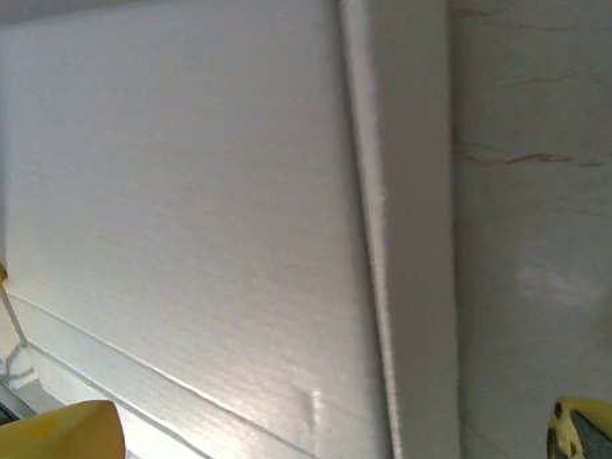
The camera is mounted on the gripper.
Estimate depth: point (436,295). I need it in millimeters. Point (436,295) sits about 109 millimeters away.
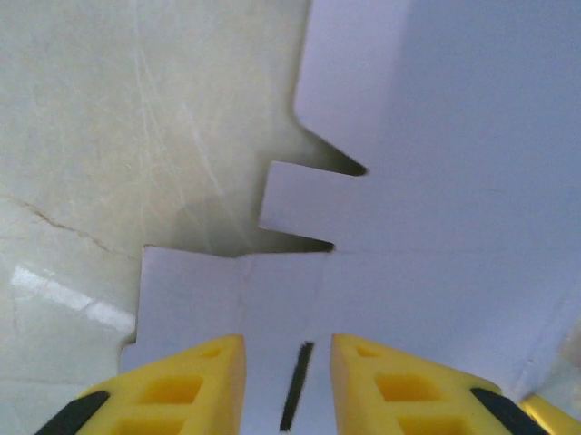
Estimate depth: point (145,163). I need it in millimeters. Point (145,163) sits about 104 millimeters away.
